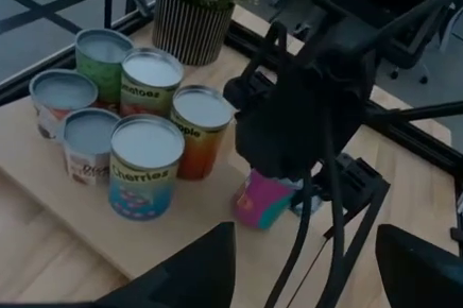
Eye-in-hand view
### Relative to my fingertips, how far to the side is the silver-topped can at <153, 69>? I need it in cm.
It's 15.6 centimetres left.

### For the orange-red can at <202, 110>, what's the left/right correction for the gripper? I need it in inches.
Best guess: 3.9 inches left.

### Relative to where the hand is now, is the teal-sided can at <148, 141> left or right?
The teal-sided can at <148, 141>? left.

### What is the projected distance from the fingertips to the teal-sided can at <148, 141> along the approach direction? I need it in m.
Something like 0.223 metres.

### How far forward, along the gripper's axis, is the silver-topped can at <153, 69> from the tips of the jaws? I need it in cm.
The silver-topped can at <153, 69>: 30.9 centimetres.

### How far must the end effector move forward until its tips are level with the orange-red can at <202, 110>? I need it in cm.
28.5 centimetres in the pointing direction.

